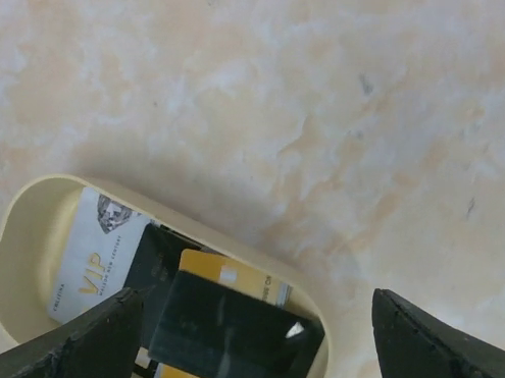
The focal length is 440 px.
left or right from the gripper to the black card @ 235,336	Left.
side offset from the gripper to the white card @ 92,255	Left by 9.7 cm.
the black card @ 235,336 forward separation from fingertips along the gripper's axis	3.2 cm.
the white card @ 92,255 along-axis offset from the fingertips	8.2 cm.
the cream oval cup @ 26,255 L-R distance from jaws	Left by 13.6 cm.
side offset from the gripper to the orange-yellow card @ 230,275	Left by 1.4 cm.
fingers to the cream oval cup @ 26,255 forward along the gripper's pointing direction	8.1 cm.
